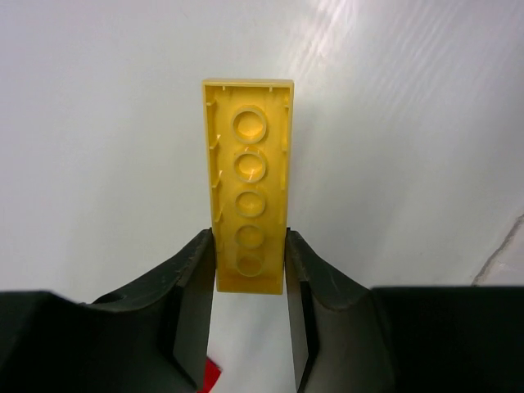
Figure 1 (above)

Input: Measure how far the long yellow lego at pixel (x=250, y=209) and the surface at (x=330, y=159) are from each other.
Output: Straight line: 3.6 inches.
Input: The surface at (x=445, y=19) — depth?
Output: It's about 7.0 inches away.
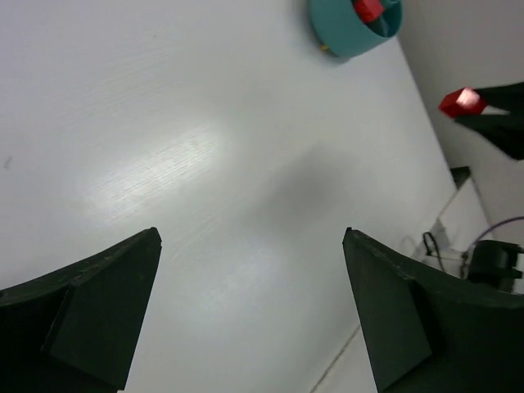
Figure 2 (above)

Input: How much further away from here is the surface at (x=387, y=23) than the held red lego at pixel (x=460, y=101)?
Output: The surface at (x=387, y=23) is farther by 8.8 inches.
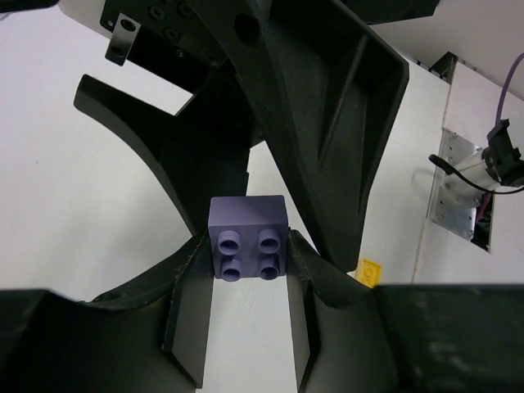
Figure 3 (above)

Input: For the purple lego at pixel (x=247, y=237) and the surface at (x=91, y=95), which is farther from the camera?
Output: The surface at (x=91, y=95) is the farther one.
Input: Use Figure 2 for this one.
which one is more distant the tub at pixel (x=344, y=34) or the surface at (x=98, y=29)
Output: It would be the tub at pixel (x=344, y=34).
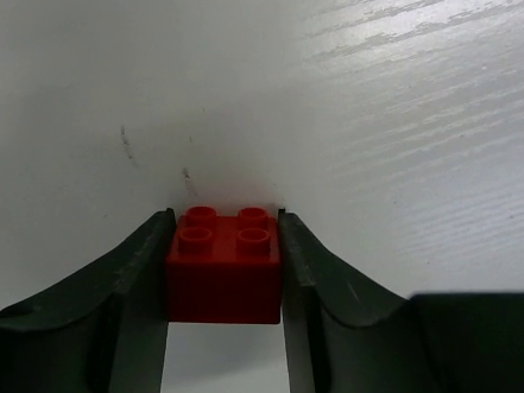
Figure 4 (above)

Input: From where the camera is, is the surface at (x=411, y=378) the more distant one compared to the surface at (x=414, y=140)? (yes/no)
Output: no
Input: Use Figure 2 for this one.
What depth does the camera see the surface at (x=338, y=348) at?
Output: It's about 20.2 inches away.
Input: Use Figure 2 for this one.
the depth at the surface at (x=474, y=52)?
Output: I'd estimate 26.7 inches.
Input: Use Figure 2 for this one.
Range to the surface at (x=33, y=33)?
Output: Its depth is about 12.6 inches.
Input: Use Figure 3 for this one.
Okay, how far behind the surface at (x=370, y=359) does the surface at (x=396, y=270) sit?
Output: Depth difference is 17.3 inches.
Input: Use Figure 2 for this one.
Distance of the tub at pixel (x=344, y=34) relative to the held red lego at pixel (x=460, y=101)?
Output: 9.7 inches
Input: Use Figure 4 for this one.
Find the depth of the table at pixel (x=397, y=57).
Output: Close to 5.2 inches.
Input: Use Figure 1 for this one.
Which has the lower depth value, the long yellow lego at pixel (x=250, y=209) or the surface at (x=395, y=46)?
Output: The long yellow lego at pixel (x=250, y=209) is closer.
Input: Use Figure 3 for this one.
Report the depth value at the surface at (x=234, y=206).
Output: 5.2 inches.
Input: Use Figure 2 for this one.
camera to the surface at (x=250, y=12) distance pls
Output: 18.7 inches or so.
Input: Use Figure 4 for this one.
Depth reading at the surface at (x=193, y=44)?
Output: Approximately 5.1 inches.
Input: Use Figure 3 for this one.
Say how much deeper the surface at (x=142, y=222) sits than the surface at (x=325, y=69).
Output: About 11.3 inches further away.
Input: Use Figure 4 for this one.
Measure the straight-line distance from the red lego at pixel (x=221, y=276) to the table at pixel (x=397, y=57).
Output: I get 3.1 inches.
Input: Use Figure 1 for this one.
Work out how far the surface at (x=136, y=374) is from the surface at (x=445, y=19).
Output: My estimate is 8.6 inches.
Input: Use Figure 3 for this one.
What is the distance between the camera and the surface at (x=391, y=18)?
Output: Approximately 7.1 inches.
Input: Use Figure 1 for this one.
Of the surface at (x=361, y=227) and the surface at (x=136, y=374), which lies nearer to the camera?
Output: I'd say the surface at (x=136, y=374).
